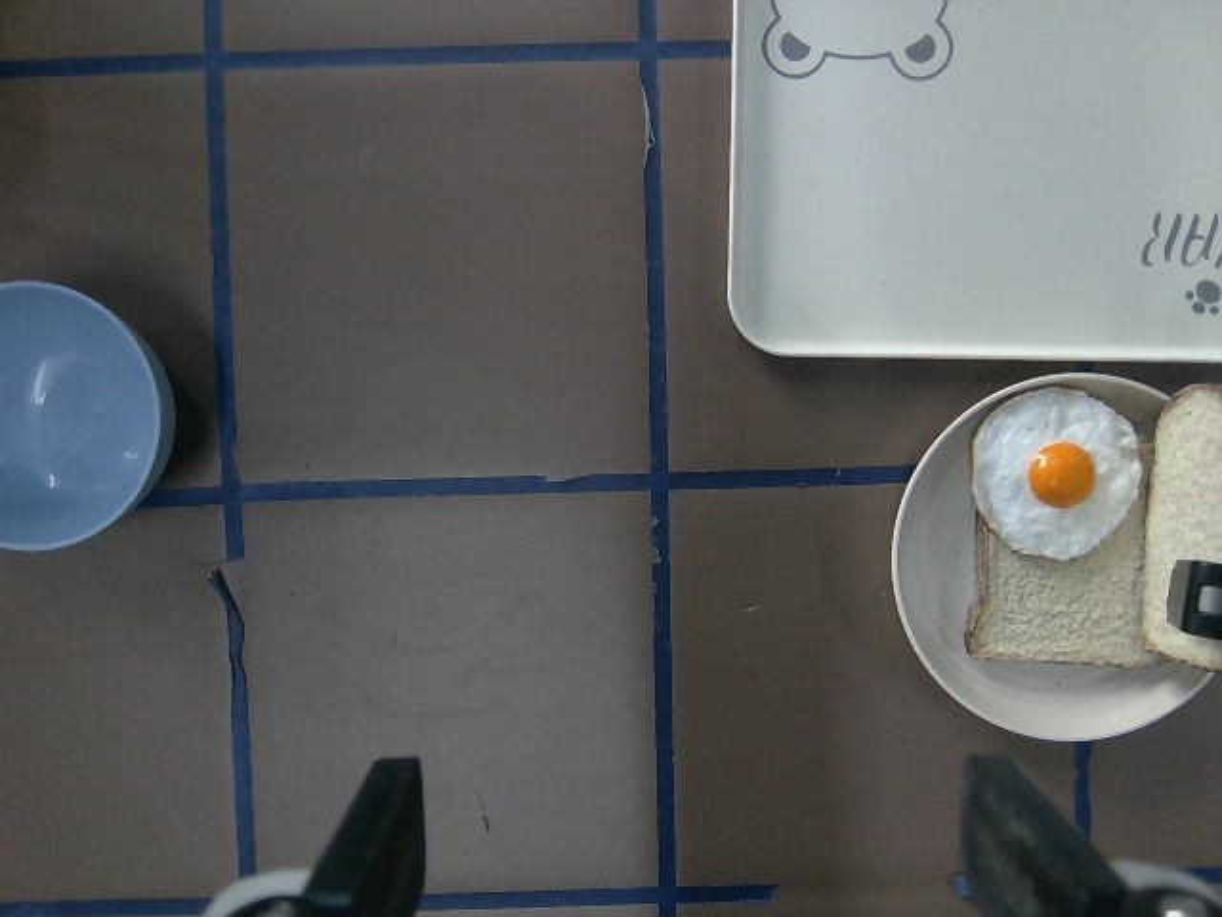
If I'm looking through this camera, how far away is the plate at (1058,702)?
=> around 49.5 centimeters
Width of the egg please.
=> around 9.1 centimeters
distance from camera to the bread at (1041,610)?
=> around 48.4 centimeters
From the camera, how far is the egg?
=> around 46.6 centimeters
